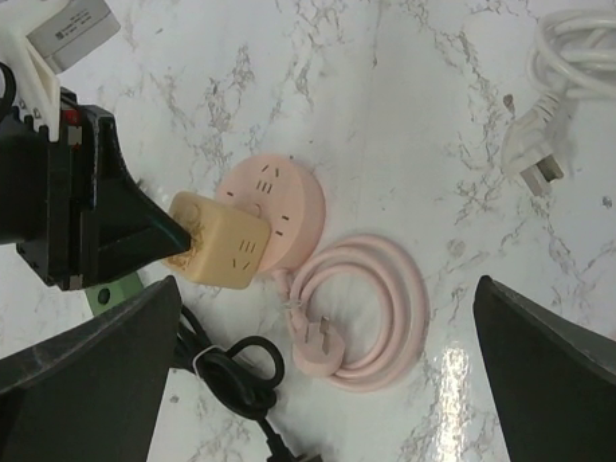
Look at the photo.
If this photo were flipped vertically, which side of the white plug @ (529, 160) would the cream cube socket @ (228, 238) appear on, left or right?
left
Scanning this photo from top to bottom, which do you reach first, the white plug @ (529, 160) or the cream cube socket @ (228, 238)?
the white plug
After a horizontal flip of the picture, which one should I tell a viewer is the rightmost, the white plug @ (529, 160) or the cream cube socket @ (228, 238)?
the cream cube socket
